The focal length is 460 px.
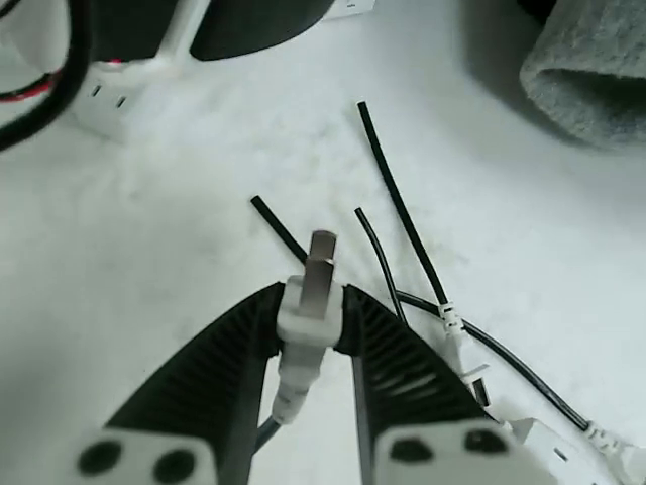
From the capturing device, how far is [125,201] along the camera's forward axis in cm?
22.4

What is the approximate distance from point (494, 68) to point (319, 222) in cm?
20.7

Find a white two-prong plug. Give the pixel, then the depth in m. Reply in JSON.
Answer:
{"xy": [307, 294], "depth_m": 0.117}

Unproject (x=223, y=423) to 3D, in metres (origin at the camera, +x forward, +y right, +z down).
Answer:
(0.084, -0.017, 0.034)

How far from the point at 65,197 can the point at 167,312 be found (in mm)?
74

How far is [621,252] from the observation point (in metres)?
0.31

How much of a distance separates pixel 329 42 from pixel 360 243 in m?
0.15

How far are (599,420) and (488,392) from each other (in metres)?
0.07

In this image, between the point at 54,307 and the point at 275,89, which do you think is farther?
the point at 275,89

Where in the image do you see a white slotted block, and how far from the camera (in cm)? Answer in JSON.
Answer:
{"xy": [111, 106], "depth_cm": 24.5}

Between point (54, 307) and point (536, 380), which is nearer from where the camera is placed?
point (54, 307)

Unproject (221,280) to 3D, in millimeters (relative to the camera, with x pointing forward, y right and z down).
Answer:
(221, -46, 20)

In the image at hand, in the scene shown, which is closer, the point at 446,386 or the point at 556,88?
the point at 446,386

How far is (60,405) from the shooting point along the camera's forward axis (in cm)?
18.2

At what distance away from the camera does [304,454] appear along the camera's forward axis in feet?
0.69

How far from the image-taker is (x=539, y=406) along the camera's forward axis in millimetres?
242

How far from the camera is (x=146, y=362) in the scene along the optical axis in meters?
0.20

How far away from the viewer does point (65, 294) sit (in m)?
0.20

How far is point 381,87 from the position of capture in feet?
1.01
